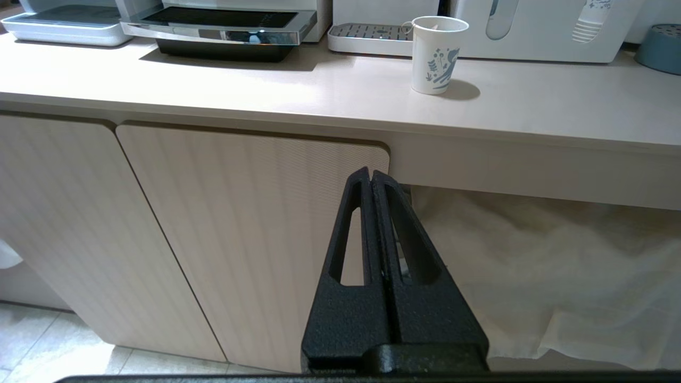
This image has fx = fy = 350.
Input: Depth of point (43, 304) minus depth of point (580, 39)? No need to be exact. Reply in plain English.
Output: It's 63 cm deeper.
Input: What distance is point (539, 331) from the camera at? No need to be exact. Reply in plain English.
Output: Roughly 74 cm from the viewpoint.
Input: Give me the range from the camera to point (182, 160). No need to be exact. Reply in plain English.
Output: That's 52 cm.
Input: Between point (188, 350) and point (441, 216), what's closest to the camera? Reply in plain English.
Output: Point (441, 216), it seems.
Input: What is the distance between point (43, 304) and point (182, 160), measured point to point? No need to be exact. Reply in plain English.
Output: Just about 113 cm.
Input: Distance of point (470, 242) from the lens? No need to be exact. Reply in plain English.
Output: Its depth is about 73 cm.
